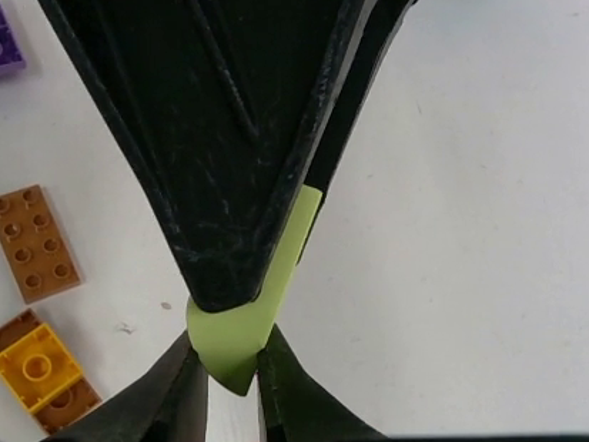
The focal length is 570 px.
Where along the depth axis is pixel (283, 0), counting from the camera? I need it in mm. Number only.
99

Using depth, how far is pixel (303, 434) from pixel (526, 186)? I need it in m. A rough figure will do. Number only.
0.43

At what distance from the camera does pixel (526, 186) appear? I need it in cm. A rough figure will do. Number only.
46

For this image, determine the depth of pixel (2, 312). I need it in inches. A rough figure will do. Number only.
11

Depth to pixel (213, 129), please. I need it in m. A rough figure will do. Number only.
0.11

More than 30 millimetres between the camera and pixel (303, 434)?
Yes.

